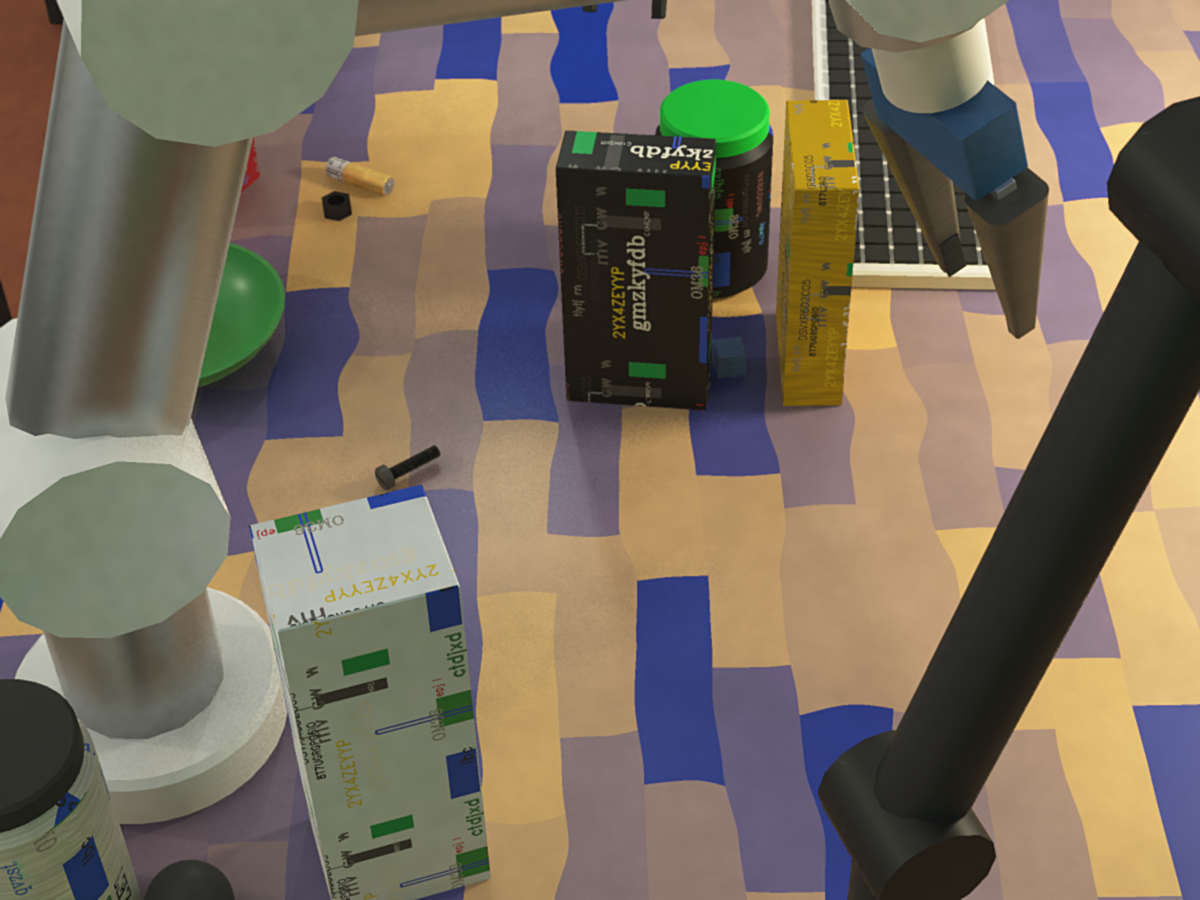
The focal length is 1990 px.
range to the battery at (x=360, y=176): 55 in
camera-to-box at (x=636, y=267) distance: 45 in
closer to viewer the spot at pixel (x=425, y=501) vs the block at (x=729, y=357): The spot at pixel (x=425, y=501)
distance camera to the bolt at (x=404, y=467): 46 in
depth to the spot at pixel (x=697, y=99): 49 in
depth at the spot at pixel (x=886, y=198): 53 in
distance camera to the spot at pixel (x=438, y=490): 46 in
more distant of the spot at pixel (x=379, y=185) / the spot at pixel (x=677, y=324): The spot at pixel (x=379, y=185)
